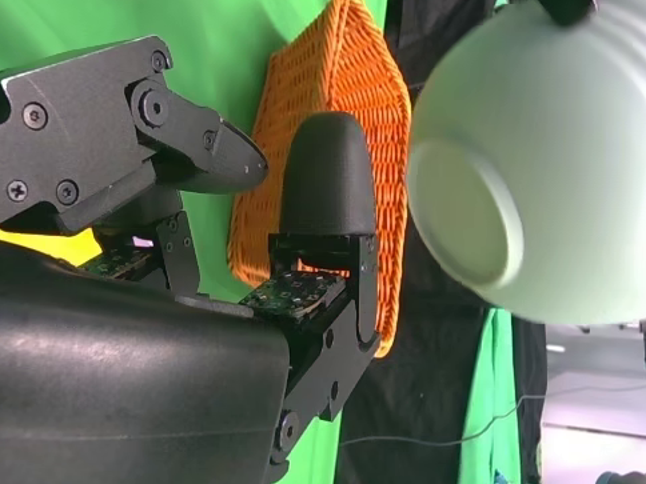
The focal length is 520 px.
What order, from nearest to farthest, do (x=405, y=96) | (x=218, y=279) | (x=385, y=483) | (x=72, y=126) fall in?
(x=72, y=126)
(x=218, y=279)
(x=405, y=96)
(x=385, y=483)

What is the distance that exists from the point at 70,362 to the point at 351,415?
2.848ft

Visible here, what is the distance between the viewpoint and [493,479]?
0.882 metres

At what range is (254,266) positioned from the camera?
0.370 meters

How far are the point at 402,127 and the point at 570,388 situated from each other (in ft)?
4.536

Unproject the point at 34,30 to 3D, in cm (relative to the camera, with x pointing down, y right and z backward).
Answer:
(-10.7, -14.6, -24.8)

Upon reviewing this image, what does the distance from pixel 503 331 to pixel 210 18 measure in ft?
2.645

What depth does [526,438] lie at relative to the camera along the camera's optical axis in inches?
45.16

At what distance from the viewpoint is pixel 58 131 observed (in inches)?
3.51

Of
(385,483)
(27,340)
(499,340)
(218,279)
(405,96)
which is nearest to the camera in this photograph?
(27,340)

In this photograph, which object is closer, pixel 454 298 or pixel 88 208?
pixel 88 208

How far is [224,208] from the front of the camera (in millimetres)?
387

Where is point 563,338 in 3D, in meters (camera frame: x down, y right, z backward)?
(0.274, 0.688, -1.526)

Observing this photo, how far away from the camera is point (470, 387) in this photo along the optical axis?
2.831ft

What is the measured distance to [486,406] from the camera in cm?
87.1

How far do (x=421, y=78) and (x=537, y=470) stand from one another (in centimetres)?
93.5

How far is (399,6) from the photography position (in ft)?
3.959

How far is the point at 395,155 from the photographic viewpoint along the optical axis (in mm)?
546

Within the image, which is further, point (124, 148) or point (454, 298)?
point (454, 298)

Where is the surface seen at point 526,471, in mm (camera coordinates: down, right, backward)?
(499, 442, -1169)

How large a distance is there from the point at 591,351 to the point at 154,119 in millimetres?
1643

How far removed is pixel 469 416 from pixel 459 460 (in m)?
0.068

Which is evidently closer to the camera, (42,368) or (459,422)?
(42,368)
